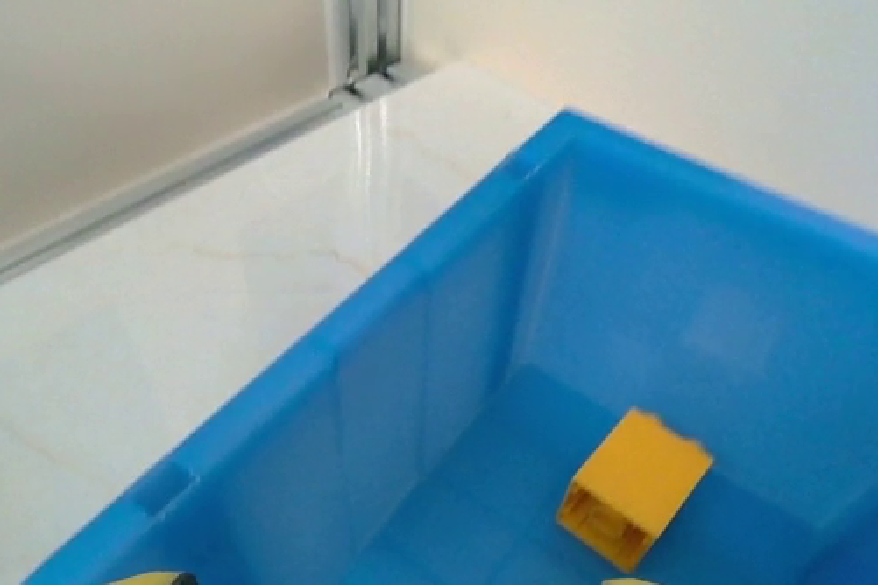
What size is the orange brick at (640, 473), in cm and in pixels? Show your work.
Real size ~ 5.0 cm
Edge pixels: (587, 545), (673, 430)
Size in the image = sqrt((673 - 587)**2 + (545 - 430)**2) = 144 px
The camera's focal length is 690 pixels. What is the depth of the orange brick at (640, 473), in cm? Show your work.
Distance from the camera = focal length * real size / size in the image = 690 * 5.0 / 144 = 24.0 cm
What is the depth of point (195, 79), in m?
0.435
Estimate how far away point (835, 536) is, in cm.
22.9
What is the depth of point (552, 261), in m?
0.242
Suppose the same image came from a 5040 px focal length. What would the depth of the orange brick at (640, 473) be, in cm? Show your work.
Distance from the camera = focal length * real size / size in the image = 5040 * 5.0 / 144 = 175.0 cm
